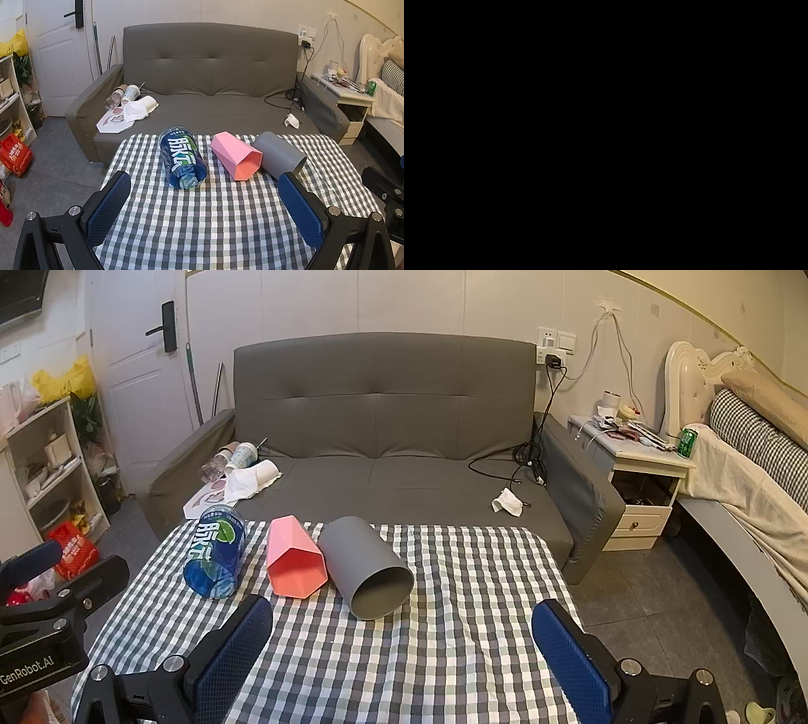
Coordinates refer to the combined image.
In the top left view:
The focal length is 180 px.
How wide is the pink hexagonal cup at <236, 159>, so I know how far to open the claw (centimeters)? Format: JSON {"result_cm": 5.9}
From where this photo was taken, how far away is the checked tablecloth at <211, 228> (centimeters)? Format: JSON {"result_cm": 24.0}
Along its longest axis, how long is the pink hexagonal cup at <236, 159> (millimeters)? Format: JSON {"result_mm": 104}
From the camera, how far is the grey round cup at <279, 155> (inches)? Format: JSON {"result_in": 11.8}
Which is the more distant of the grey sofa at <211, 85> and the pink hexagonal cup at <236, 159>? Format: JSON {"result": "grey sofa"}
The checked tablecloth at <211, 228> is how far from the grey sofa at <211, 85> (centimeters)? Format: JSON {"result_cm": 94.9}
